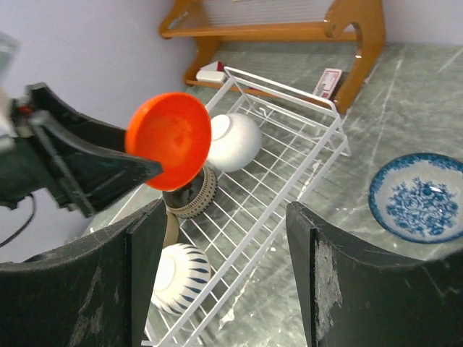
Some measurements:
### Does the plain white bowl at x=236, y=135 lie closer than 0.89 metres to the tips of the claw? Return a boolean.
true

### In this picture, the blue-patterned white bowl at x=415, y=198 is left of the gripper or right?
right

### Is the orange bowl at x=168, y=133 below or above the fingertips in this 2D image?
above

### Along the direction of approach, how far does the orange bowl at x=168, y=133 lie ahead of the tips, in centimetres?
approximately 15.3 centimetres

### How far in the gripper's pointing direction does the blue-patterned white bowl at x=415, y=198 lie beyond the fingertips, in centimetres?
approximately 13.4 centimetres

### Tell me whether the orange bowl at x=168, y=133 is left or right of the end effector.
left

